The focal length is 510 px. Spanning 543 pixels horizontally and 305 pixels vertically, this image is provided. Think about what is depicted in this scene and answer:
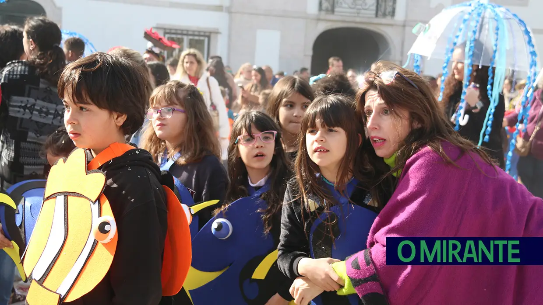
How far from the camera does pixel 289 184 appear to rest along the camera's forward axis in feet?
6.57

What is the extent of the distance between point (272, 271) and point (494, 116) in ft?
7.53

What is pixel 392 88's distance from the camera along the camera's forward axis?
1.72 m

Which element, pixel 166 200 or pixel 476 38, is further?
pixel 476 38

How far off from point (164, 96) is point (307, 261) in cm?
152

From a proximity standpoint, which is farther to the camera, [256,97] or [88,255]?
[256,97]

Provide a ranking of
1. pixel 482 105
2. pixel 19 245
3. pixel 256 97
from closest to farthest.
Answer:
pixel 19 245 < pixel 482 105 < pixel 256 97

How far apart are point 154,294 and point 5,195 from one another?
1.20 m

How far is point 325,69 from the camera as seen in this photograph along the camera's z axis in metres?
19.1

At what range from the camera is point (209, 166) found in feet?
8.87

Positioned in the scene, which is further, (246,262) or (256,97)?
(256,97)

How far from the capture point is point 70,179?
4.75ft

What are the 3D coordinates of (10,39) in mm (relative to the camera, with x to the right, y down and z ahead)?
(-1763, -767, 3451)

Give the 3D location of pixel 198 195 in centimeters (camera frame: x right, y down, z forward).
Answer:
(-38, 23, 267)

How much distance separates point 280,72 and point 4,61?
7.62 metres

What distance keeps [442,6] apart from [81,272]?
14908 millimetres

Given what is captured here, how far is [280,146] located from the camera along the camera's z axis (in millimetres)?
2643

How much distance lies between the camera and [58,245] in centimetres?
139

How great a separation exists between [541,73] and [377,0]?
12611mm

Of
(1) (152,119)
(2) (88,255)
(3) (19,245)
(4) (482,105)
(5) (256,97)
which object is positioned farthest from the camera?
(5) (256,97)

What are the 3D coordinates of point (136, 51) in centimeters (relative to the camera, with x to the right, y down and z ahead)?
(-103, -77, 391)

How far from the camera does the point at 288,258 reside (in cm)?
183

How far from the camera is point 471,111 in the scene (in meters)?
3.74
